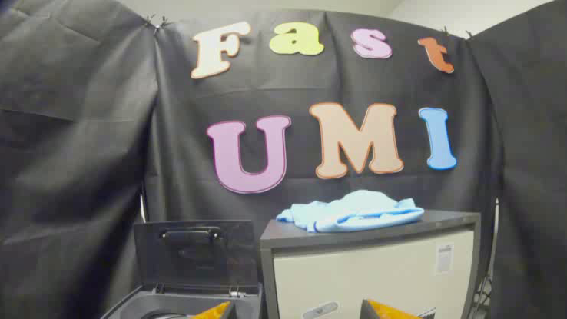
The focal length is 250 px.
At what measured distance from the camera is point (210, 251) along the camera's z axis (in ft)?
1.925

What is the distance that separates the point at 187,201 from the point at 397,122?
0.861 m

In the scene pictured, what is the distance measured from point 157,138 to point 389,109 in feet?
2.859

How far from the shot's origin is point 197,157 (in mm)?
908

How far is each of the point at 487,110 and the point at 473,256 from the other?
960 mm

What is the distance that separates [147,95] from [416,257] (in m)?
1.023

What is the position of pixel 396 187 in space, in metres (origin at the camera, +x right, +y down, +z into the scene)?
(0.414, 0.105, 0.851)

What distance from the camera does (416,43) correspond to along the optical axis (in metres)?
0.991

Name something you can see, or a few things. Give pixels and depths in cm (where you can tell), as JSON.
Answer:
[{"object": "dark-topped cabinet", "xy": [375, 282], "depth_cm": 33.6}, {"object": "crumpled light-blue cloth", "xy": [352, 211]}]

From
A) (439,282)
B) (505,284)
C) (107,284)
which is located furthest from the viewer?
(505,284)

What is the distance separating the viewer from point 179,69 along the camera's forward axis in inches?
36.69

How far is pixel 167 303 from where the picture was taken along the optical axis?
0.515 meters

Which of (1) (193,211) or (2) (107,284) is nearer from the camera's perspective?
(2) (107,284)

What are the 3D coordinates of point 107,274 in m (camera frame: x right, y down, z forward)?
(-0.556, 0.364, 0.552)

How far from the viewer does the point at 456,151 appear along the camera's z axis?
0.878 metres

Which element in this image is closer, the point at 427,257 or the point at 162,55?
the point at 427,257

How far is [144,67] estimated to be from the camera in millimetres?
859

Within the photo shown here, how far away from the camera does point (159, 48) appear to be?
3.095 ft
